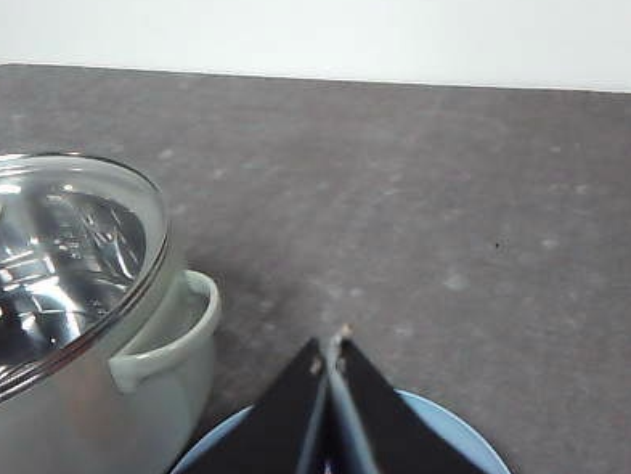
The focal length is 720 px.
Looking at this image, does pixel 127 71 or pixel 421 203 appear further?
pixel 127 71

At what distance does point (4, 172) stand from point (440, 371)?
1.029 ft

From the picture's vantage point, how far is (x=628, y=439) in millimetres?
419

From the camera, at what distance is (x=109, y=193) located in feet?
1.52

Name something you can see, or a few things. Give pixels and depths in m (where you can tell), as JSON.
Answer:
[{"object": "blue plate", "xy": [455, 444]}, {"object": "steamer", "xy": [44, 397], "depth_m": 0.332}]

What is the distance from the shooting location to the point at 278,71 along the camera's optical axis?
0.90 metres

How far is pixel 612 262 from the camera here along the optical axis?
1.774ft

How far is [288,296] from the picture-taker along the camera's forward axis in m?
0.56

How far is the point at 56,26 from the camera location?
3.195ft

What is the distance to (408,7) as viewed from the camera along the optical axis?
0.79 meters

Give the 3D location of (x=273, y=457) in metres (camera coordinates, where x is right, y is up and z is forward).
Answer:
(-0.005, -0.027, 0.088)

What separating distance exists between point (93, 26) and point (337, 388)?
0.94 metres

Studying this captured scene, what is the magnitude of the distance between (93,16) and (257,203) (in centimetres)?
44.5

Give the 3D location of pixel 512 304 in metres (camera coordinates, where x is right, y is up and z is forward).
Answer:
(0.142, -0.048, 0.518)

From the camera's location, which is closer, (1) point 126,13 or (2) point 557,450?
(2) point 557,450

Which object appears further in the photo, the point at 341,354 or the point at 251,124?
the point at 251,124

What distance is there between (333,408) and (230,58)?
33.31 inches

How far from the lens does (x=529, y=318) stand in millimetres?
506
